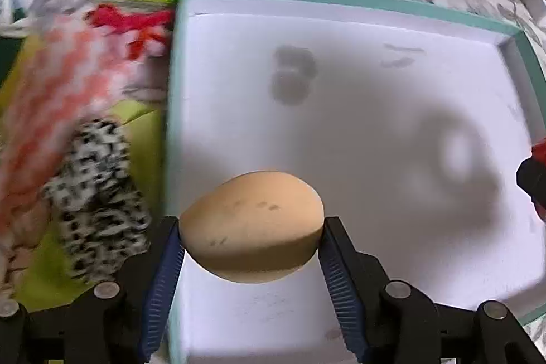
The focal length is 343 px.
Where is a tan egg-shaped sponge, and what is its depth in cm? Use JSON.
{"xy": [253, 231], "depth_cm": 10.1}
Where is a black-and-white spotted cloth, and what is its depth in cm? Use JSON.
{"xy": [99, 201], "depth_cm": 14.3}
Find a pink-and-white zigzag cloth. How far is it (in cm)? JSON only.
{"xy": [49, 117], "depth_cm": 14.8}
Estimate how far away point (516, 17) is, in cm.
27.8
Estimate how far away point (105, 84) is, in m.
0.177
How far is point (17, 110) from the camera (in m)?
0.144
